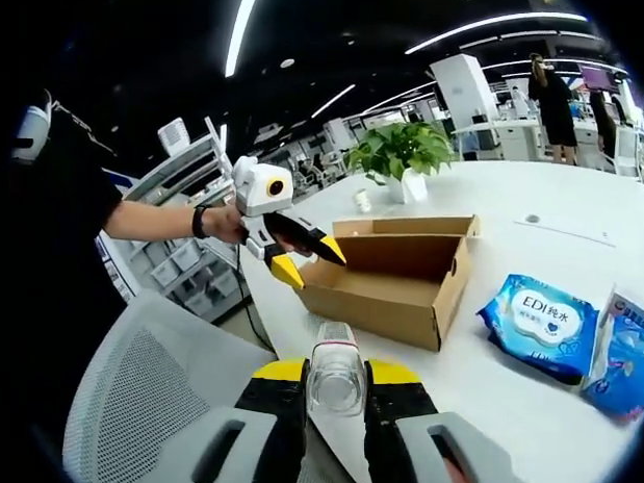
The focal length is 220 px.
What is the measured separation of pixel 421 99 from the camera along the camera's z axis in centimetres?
461.8

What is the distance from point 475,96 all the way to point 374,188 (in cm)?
478.8

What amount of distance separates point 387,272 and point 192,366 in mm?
401

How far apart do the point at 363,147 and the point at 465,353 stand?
0.698 metres

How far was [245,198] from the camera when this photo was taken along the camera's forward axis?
0.283 meters

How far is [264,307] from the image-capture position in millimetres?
556

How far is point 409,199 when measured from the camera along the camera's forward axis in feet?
2.440

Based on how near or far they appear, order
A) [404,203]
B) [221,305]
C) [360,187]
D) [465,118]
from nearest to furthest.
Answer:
[404,203], [360,187], [221,305], [465,118]

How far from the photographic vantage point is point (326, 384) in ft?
0.266

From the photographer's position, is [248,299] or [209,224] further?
[248,299]

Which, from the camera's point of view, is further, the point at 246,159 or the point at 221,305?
the point at 221,305

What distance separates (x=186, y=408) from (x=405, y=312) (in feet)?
0.949

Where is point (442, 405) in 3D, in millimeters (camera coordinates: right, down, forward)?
(136, 186, 170)

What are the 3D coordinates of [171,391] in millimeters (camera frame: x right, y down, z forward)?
(-184, 172, 168)

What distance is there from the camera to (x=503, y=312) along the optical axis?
0.199 meters

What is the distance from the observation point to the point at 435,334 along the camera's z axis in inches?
8.77

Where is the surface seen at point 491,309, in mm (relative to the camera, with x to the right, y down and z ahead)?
(210, 82, 203)

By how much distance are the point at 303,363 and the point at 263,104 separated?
4.853m

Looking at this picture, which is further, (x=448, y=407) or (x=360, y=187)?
(x=360, y=187)

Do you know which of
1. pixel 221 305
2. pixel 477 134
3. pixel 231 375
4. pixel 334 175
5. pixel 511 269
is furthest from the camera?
pixel 334 175

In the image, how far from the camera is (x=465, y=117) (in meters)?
3.717

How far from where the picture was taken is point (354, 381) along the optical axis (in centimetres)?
8.1

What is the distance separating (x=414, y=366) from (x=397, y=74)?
626.3 cm
